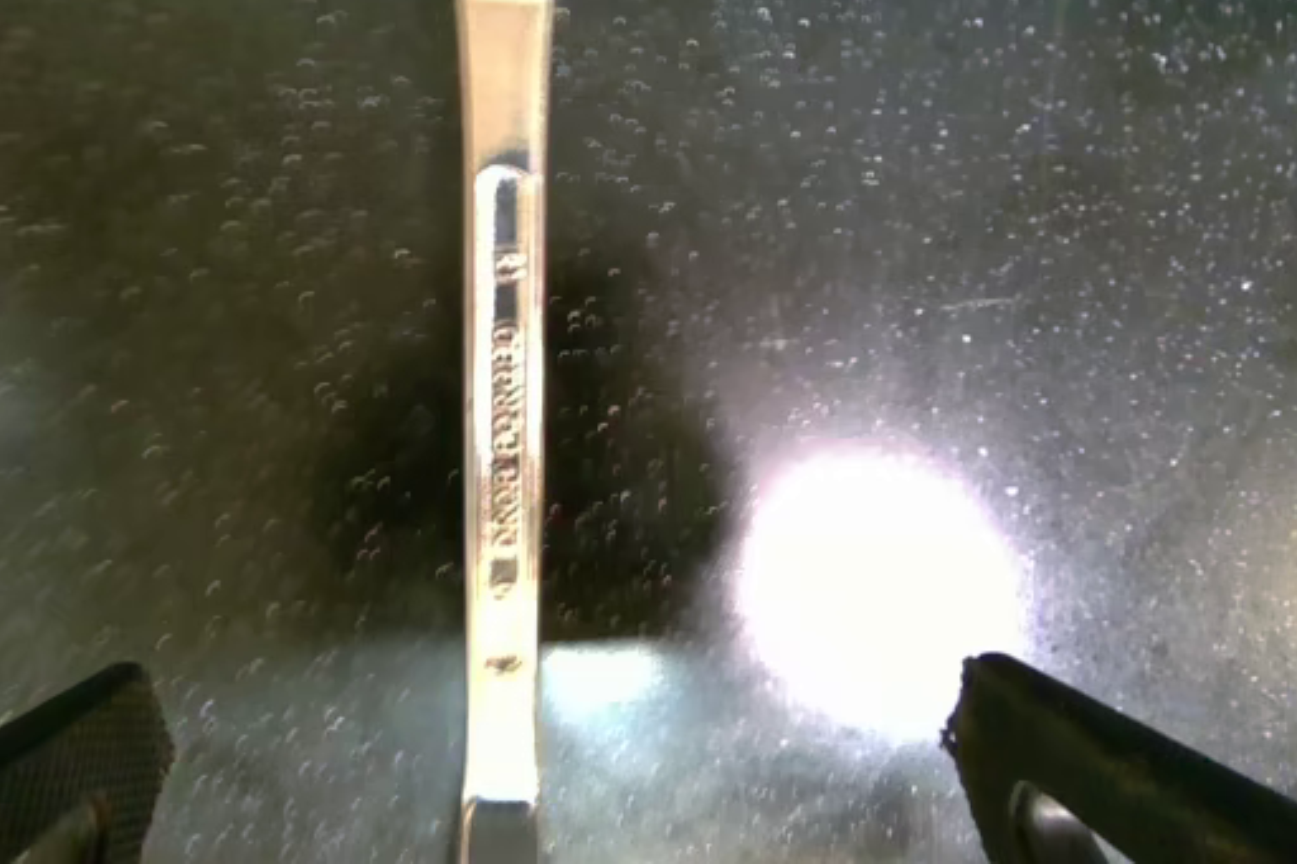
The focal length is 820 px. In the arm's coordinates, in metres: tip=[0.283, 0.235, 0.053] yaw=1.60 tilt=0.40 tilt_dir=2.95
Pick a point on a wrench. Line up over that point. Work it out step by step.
Wrench: at (502, 409)
Spot straight below the gripper: (534, 597)
Error right in the image ≈ -0.006 m
Error up in the image ≈ 0.032 m
Image right, in the arm's axes = (cos(yaw), sin(yaw)) = (cos(1.60), sin(1.60)) = (-0.029, 1.000)
Image up, in the arm's axes = (-sin(yaw), cos(yaw)) = (-1.000, -0.029)
Move = error right × image right + error up × image up = -0.006 × (-0.029, 1.000) + 0.032 × (-1.000, -0.029) = (-0.032, -0.007) m
Target = tip + move = (0.283, 0.235) + (-0.032, -0.007) = (0.251, 0.228) m
Distance to move = √((-0.032)² + (-0.007)²) = 0.033 m
Lined up before the move (within 0.02 m)? 0.033 ≥ 0.02, so no
